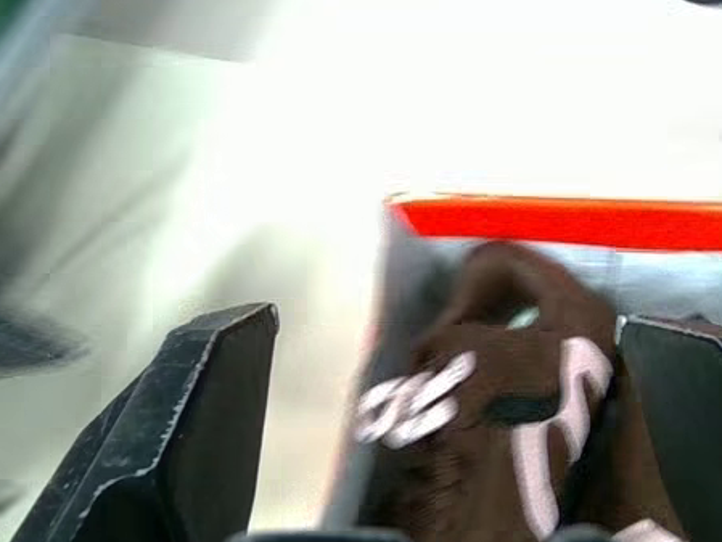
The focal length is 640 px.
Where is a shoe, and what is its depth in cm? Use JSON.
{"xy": [479, 435], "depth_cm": 18.1}
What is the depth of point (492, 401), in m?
0.184
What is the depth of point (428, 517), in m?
0.177
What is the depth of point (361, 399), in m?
0.186
